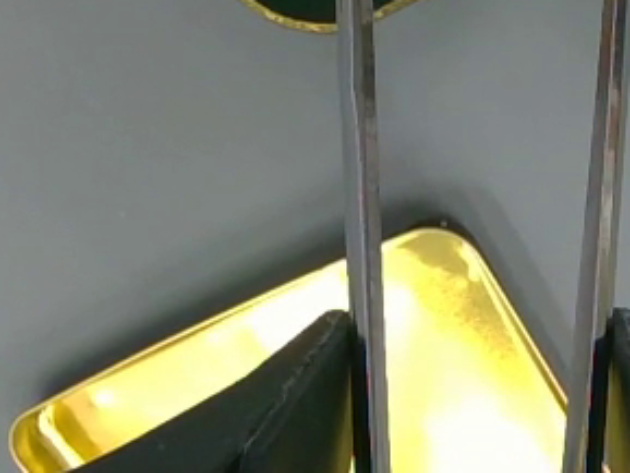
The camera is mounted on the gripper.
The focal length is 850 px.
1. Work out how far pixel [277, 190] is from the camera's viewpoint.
Maybe 26.5 cm.
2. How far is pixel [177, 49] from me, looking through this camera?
Looks like 25.4 cm.
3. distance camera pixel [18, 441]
30.9 cm or so.
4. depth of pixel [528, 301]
Around 26.3 cm.
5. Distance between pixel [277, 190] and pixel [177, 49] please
Roughly 5.0 cm in a straight line.
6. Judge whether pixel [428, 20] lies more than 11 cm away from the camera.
yes
